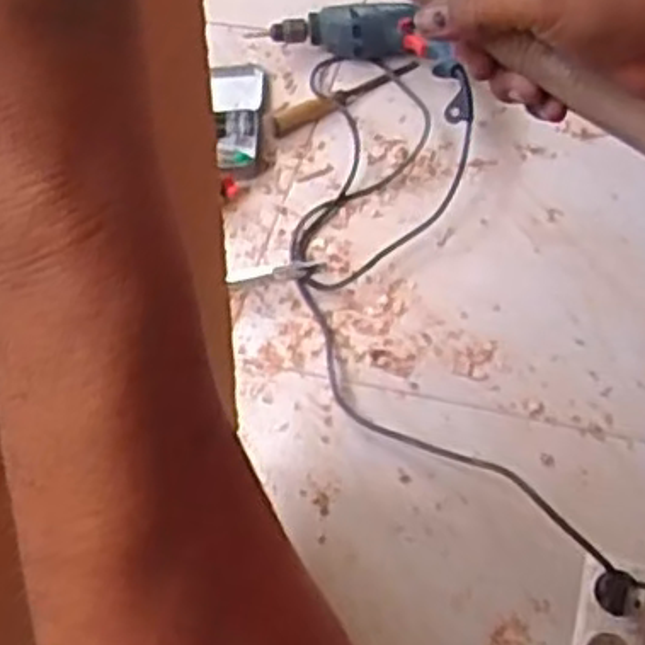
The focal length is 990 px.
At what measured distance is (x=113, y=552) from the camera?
23.9 centimetres

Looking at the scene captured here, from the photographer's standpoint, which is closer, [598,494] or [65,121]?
[65,121]

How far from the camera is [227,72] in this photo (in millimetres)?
1284

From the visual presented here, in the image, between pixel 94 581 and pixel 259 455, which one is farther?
pixel 259 455

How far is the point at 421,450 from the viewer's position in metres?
0.971

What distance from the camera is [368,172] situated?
117.3cm

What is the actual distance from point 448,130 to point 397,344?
0.952ft

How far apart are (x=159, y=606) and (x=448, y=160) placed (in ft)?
3.170

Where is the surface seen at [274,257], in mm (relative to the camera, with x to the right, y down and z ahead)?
(-53, -74, 1124)

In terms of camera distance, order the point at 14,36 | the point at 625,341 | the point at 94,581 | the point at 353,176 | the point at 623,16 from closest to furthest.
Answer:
the point at 14,36 → the point at 94,581 → the point at 623,16 → the point at 625,341 → the point at 353,176

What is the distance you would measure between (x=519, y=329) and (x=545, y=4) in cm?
63.2

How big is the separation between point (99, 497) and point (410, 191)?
0.941 metres

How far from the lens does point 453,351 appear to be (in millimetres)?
1027

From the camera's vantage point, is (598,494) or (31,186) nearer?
(31,186)

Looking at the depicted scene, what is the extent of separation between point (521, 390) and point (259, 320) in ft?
0.935

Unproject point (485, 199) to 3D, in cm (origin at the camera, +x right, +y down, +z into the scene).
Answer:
(18.6, -13.9, 111.8)

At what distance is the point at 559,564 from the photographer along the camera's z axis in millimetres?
910

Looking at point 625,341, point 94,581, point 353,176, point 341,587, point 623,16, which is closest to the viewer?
point 94,581

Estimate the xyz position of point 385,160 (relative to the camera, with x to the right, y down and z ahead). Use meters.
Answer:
(0.076, -0.194, 1.179)

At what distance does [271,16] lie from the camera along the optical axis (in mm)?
1293

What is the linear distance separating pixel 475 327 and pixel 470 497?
0.179m

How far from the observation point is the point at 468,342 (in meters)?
1.031

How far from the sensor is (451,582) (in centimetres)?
91.5
